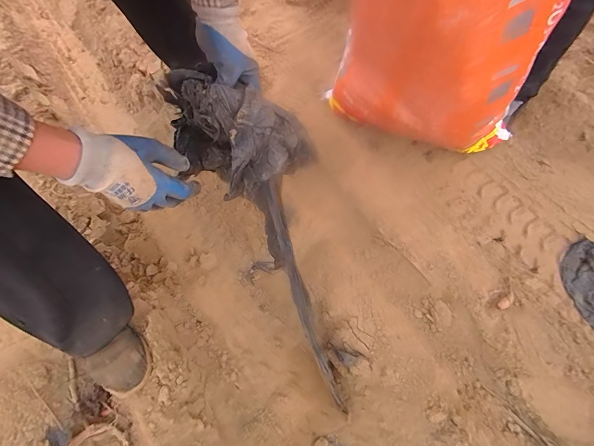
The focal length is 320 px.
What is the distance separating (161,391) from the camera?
570 mm

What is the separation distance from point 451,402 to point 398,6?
70.4 cm

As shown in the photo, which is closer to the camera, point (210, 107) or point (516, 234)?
point (210, 107)

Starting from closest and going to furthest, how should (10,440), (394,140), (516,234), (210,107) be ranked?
(210,107) < (10,440) < (516,234) < (394,140)

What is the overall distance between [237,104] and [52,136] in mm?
217

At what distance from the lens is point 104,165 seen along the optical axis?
0.367 m

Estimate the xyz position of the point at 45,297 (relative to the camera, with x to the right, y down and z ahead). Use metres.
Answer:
(-0.385, 0.113, 0.493)

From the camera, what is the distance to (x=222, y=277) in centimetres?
79.0

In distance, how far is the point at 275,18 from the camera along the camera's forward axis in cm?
115.1

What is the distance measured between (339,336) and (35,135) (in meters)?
0.572

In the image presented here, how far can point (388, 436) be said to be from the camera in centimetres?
59.9

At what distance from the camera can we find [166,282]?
0.772 m

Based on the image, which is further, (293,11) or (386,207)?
(293,11)

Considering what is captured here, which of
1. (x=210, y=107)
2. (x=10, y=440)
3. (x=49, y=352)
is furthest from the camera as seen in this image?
(x=49, y=352)

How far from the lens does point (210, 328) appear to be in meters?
0.732

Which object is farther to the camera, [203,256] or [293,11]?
[293,11]

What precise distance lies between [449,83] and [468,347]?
530 mm

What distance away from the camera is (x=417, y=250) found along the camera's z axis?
725 mm

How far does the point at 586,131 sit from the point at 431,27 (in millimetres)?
642

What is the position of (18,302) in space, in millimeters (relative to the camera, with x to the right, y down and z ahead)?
(-419, 120, 486)

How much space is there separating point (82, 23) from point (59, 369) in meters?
1.251

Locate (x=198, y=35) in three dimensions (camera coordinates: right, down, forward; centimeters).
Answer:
(-13.4, -25.4, 43.8)

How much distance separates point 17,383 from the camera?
58.7 cm
